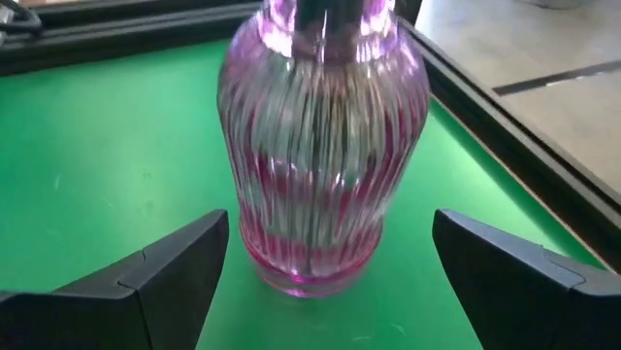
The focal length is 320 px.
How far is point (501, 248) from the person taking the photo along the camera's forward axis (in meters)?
0.08

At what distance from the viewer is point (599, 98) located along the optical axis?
64.11 inches

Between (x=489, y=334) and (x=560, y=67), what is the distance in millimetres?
2314

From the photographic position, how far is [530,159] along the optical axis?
0.585 ft

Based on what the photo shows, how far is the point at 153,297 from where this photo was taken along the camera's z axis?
0.06 meters

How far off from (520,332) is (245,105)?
3.33 inches

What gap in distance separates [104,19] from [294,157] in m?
0.27

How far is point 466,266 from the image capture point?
3.52 inches

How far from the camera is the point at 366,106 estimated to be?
77 mm

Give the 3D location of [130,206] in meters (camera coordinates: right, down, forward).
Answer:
(-0.092, 0.018, 0.162)

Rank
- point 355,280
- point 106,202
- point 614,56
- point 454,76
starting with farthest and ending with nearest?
point 614,56 → point 454,76 → point 106,202 → point 355,280

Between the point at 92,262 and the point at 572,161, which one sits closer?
the point at 92,262

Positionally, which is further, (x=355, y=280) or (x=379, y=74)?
(x=355, y=280)

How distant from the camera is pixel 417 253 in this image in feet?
0.50

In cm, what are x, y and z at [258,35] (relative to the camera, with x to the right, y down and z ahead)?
(-1.3, -3.5, 8.0)

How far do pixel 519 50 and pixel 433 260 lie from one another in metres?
2.29

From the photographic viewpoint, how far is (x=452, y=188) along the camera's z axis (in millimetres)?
177

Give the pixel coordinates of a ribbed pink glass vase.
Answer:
(320, 166)
